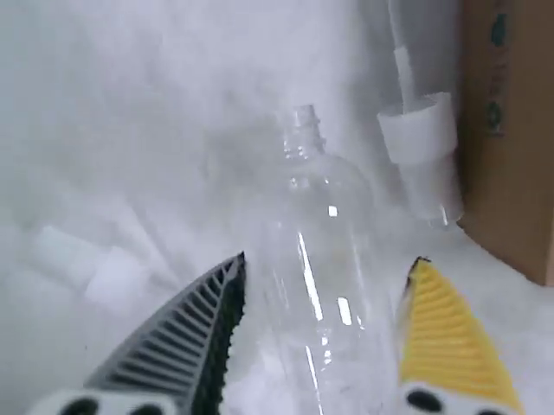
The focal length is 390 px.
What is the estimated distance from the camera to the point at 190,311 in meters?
0.099

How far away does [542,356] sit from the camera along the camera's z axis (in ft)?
0.533

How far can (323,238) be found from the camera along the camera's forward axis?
14.4cm

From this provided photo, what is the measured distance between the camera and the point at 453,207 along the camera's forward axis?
0.427ft

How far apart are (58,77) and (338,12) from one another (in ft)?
0.294

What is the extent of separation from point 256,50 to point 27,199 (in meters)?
0.095

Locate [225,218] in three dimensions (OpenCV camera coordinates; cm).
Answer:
(-1.6, 0.5, 14.1)

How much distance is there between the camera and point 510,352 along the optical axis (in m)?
0.162

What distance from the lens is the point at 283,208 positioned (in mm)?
140

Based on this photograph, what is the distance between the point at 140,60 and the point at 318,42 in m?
0.056

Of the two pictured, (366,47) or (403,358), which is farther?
(366,47)

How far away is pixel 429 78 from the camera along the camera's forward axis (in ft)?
0.409

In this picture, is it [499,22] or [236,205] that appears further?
[236,205]

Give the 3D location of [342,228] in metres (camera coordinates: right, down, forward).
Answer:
(0.027, 0.009, 0.142)

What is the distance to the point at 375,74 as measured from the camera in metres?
0.125

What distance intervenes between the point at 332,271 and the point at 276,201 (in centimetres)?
3.5

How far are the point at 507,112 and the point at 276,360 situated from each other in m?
0.123

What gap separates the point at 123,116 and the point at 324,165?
69mm

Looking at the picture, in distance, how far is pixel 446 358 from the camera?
0.265ft

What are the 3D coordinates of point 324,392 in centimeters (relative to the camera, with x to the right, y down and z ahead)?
(2.4, 8.0, 16.8)

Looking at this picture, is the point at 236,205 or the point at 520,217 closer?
the point at 520,217
